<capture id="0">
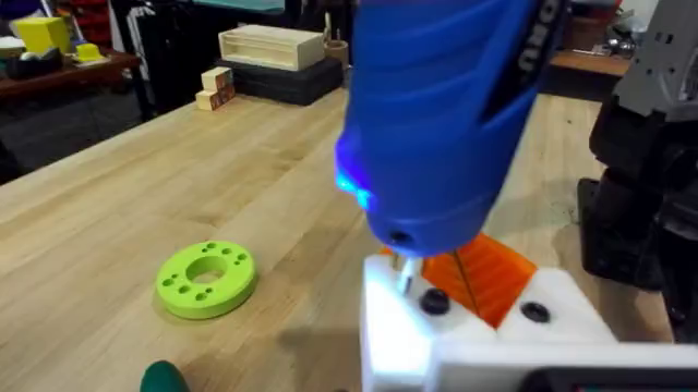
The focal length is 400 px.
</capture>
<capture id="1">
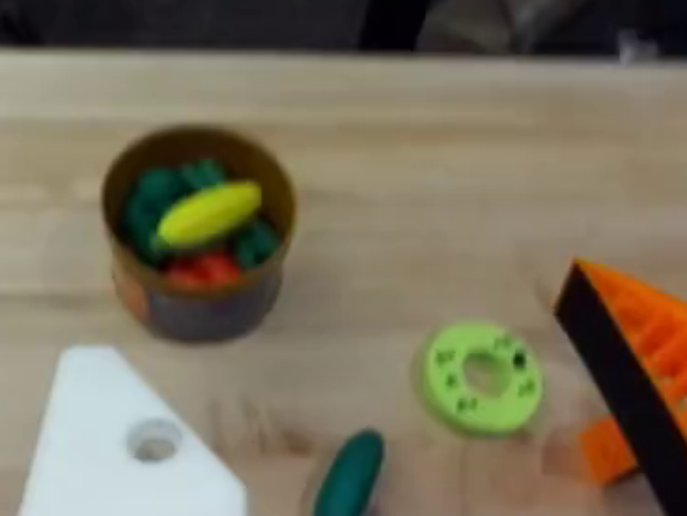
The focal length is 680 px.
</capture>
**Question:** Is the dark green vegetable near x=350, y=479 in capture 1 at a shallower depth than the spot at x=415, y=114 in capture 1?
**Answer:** yes

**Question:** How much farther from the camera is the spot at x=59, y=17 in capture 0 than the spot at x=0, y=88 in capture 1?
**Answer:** 65.3 centimetres

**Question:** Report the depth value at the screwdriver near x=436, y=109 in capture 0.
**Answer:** 9.8 centimetres

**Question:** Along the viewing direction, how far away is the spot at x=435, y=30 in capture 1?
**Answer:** 187.2 centimetres

